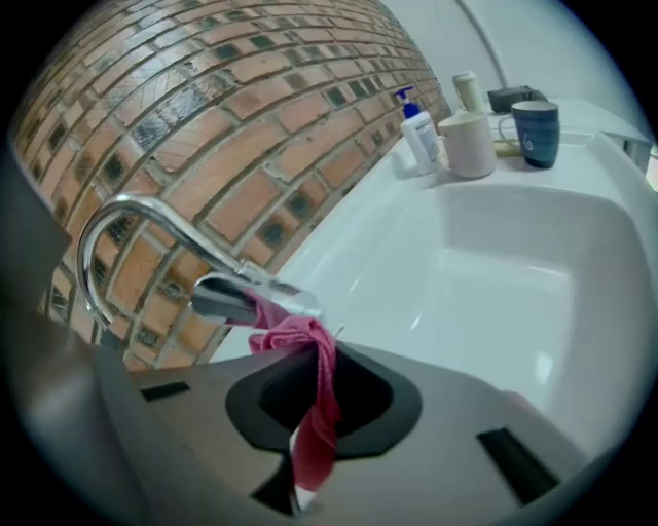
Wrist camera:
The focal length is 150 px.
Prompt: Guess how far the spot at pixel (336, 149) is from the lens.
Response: 264 millimeters.

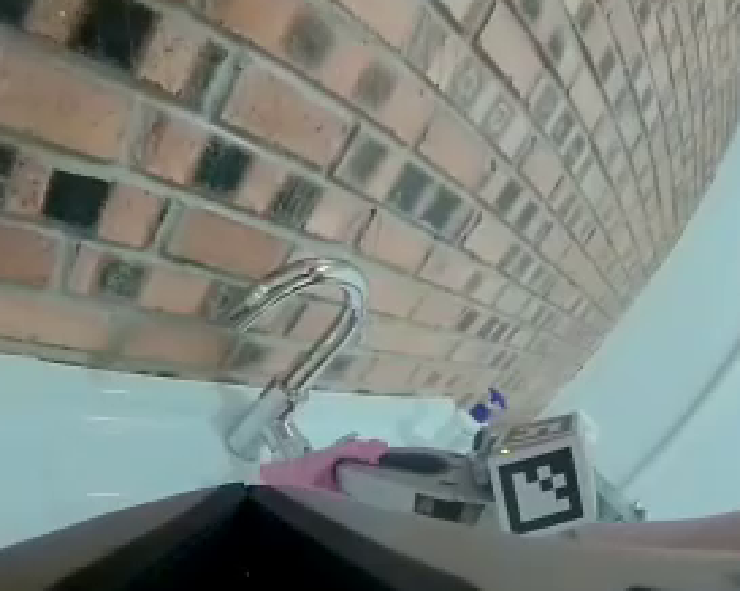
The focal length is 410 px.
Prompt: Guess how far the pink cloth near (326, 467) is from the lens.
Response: 346 millimeters.

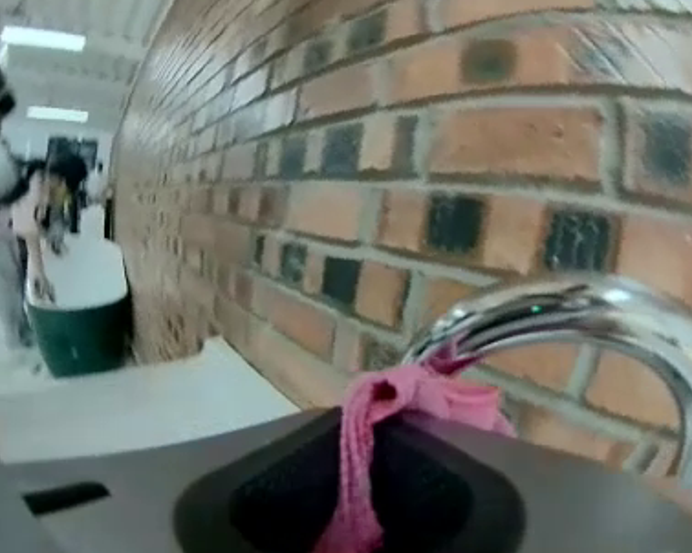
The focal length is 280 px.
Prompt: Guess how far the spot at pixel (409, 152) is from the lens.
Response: 198 millimeters.

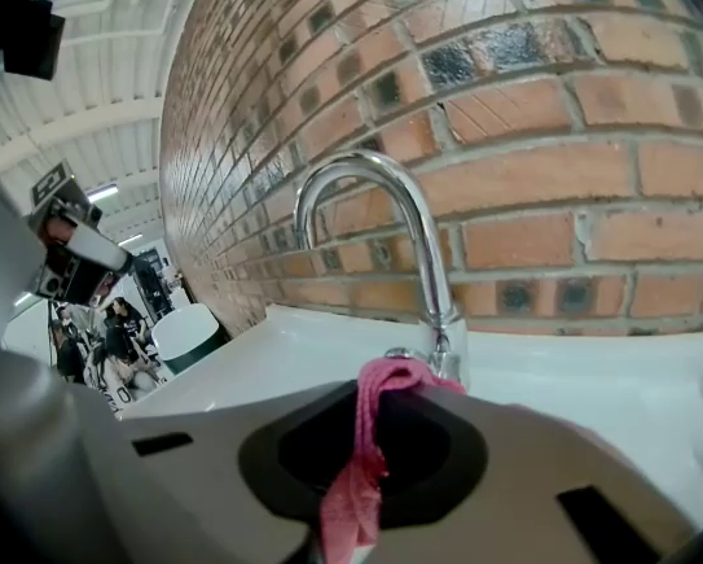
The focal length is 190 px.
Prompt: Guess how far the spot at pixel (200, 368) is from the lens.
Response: 390 millimeters.

